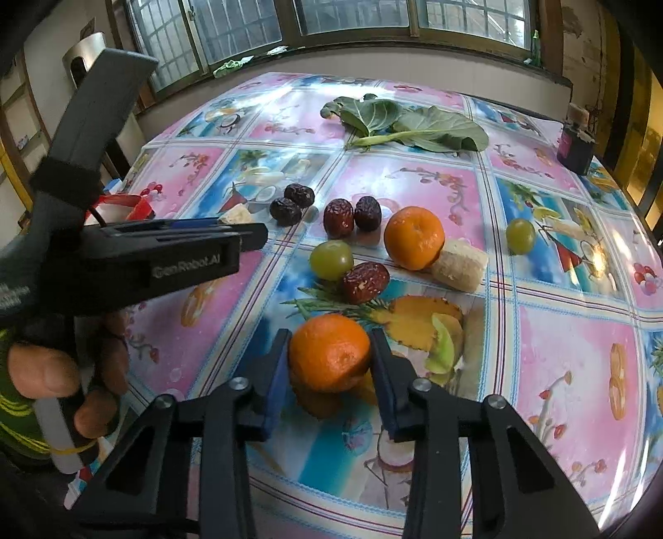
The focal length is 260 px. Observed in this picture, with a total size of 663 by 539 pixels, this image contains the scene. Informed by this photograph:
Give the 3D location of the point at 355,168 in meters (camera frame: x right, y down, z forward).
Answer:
(0.026, -0.101, 0.229)

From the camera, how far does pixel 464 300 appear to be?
0.131m

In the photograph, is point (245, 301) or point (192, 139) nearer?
point (245, 301)

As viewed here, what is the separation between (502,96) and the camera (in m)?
0.725

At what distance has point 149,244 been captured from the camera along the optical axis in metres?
0.072

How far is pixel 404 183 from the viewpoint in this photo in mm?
204

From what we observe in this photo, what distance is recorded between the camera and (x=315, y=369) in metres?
0.098

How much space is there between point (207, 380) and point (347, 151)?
248mm

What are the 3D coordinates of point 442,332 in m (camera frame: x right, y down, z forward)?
(0.060, 0.031, 0.124)

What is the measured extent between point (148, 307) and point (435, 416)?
0.205 meters

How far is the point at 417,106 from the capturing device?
0.279 m

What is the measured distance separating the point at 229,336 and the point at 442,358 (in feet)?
0.395

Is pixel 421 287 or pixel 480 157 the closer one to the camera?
pixel 421 287

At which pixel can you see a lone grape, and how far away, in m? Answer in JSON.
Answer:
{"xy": [519, 235], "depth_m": 0.133}

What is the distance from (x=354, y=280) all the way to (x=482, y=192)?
0.498ft

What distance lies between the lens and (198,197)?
0.250 metres

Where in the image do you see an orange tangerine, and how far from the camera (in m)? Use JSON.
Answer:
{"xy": [329, 353], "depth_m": 0.098}

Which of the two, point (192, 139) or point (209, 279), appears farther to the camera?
point (192, 139)

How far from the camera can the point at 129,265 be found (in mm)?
63

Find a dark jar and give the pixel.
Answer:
(576, 145)
